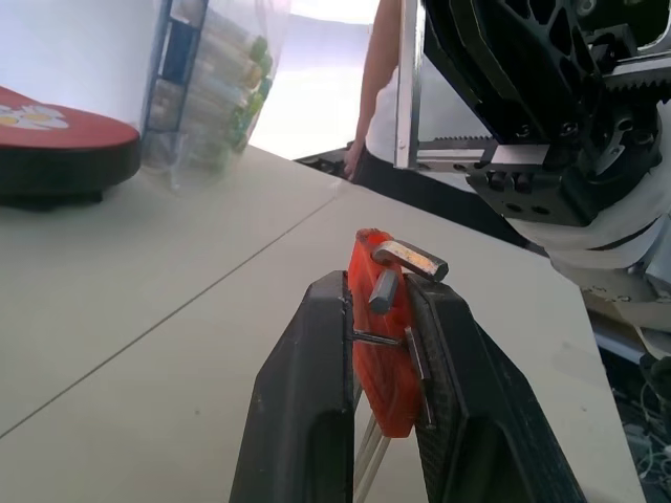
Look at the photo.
Input: Tell me the distance from the camera to the orange block. Use a full sentence.
Output: From the lens, the orange block is about 84 mm away.
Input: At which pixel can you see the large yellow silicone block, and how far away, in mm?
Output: I don't see the large yellow silicone block anywhere in the frame.
